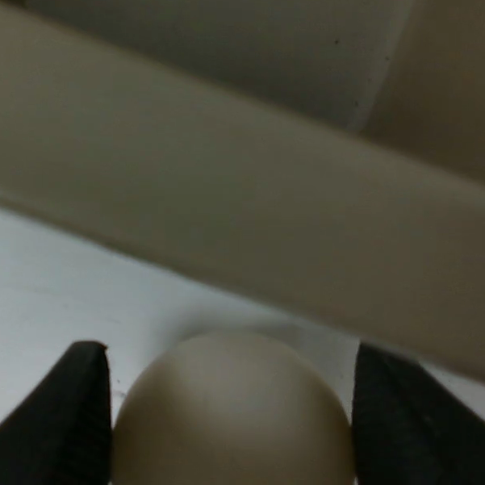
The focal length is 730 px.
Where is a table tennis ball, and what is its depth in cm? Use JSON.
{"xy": [232, 415], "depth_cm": 10.3}
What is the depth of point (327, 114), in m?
0.148
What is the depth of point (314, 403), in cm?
10.9
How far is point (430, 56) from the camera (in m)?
0.150
